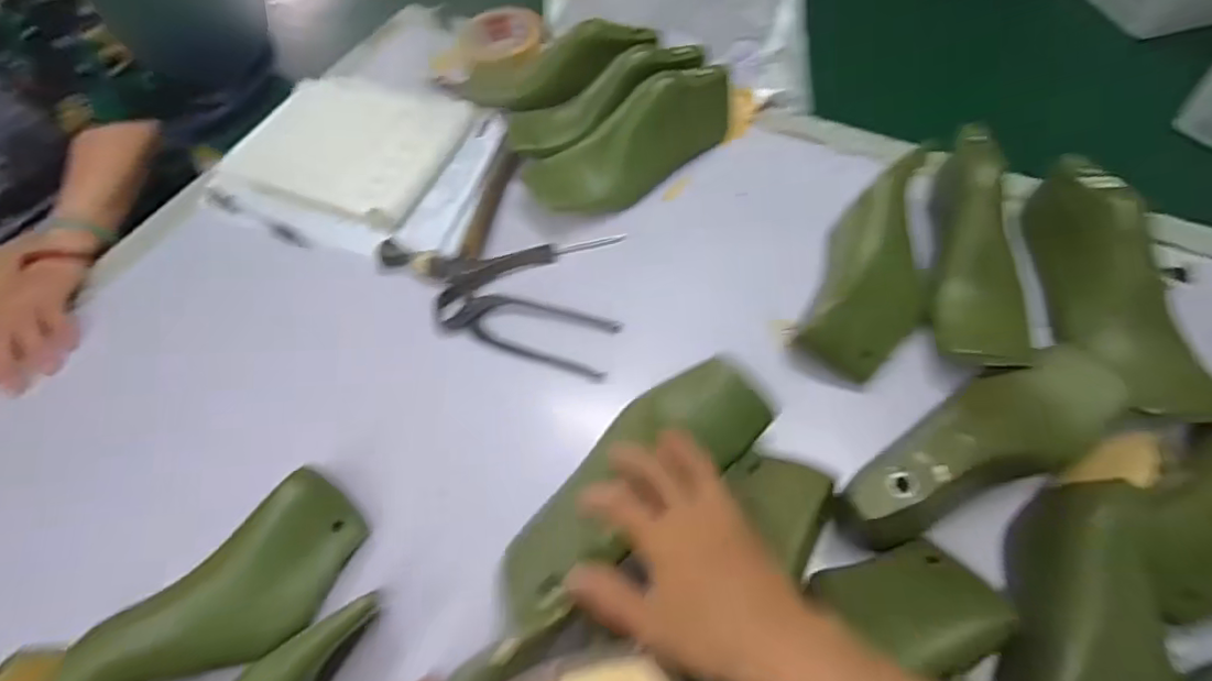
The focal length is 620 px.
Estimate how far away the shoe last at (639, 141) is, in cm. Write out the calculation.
Endpoints: (539, 204), (728, 74)
Physical size ≈ 23.2 cm
Apparent size = √((728 − 539)² + (204 − 74)²) = 229 px
Depth = focal length × physical size ÷ apparent size = 620 × 23.2 ÷ 229 = 62.8 cm
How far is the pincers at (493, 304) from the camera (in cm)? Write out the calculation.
Endpoints: (436, 321), (605, 374)
Physical size ≈ 16.6 cm
Apparent size = √((605 − 436)² + (374 − 321)²) = 177 px
Depth = focal length × physical size ÷ apparent size = 620 × 16.6 ÷ 177 = 58.1 cm
